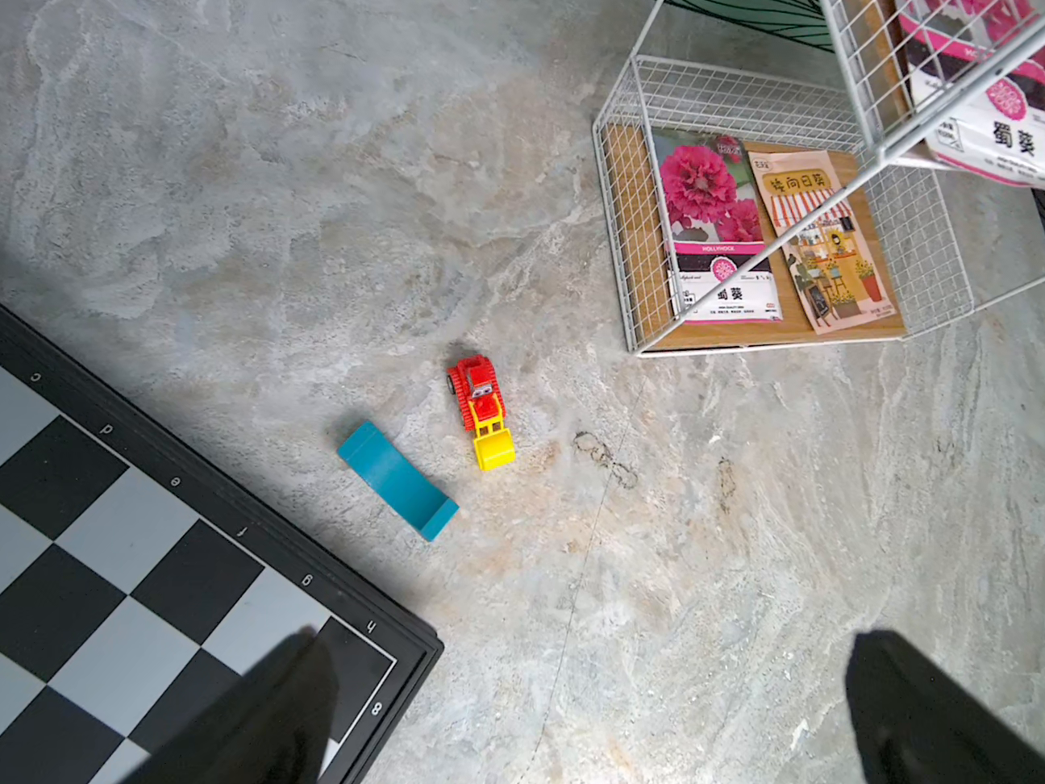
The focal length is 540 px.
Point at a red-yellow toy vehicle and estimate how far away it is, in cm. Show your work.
Position in the image: (475, 384)
Endpoints: (466, 359), (502, 464)
Size in the image = √((502 - 466)² + (464 - 359)²) = 111 px
True size ≈ 7.1 cm
Depth = focal length · true size / size in the image = 540 · 7.1 / 111 = 34.5 cm
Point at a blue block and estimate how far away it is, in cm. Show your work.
Position in the image: (368, 451)
Endpoints: (351, 436), (444, 525)
Size in the image = √((444 - 351)² + (525 - 436)²) = 129 px
True size ≈ 7.5 cm
Depth = focal length · true size / size in the image = 540 · 7.5 / 129 = 31.4 cm
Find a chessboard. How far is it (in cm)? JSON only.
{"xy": [66, 581], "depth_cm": 24.9}
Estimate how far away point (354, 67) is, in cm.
41.5
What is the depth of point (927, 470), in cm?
51.5
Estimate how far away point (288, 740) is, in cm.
8.1
